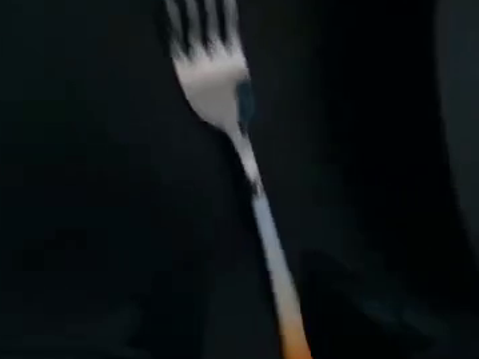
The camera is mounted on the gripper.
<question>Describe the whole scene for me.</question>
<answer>A pale, silvery fork is seen close up against a very dark background. Its tines point toward the top of the photo, and the lower end of its handle looks orange. The picture is dim and somewhat blurry.</answer>
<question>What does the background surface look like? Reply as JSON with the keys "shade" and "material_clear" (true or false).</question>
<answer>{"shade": "very dark, nearly black", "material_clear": false}</answer>
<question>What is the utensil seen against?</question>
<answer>The fork is seen against a very dark, almost black surface.</answer>
<question>Before grasping, in my camera's picture, do I need to go up or down to point straight at the fork seen at (235, 124)?</question>
<answer>Up, as the camera sees it.</answer>
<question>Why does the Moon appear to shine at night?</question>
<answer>The Moon appears to shine because it reflects light from the Sun.</answer>
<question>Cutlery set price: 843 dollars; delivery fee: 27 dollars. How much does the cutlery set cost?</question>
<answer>843 dollars</answer>
<question>After going 3.6 in forward, am I still short of the fork seen at (235, 124)? Yes or no?</question>
<answer>no</answer>
